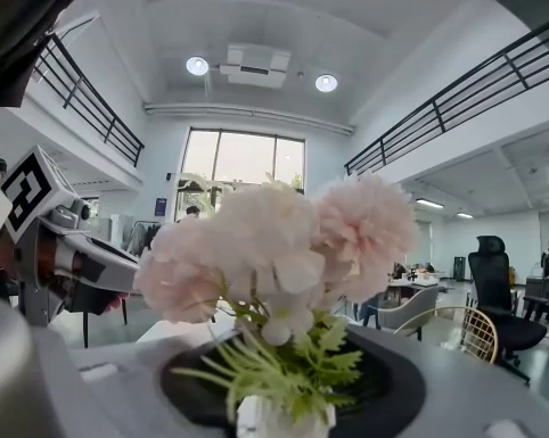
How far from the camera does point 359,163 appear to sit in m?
4.466

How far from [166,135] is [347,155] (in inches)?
218.74

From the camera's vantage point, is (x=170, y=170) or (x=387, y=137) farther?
(x=170, y=170)

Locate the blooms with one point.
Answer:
(283, 247)

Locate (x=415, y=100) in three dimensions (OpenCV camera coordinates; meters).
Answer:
(2.741, -2.508, 2.473)

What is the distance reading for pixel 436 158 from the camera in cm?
200.8

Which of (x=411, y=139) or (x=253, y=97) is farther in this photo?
(x=253, y=97)

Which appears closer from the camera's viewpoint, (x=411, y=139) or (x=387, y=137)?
(x=411, y=139)

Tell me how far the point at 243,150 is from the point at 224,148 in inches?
21.79

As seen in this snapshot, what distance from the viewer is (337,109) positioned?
16.780 feet

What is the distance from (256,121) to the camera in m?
5.014

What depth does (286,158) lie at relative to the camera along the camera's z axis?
526.3 cm

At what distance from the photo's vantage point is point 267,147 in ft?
17.237

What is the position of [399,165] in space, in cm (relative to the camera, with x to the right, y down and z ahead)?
(243.7, -112.6, 285.5)

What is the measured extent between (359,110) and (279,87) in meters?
2.340

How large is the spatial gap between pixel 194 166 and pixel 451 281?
31.238ft

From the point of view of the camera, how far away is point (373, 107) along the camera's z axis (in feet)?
12.564

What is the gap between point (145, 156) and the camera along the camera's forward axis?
4326 millimetres
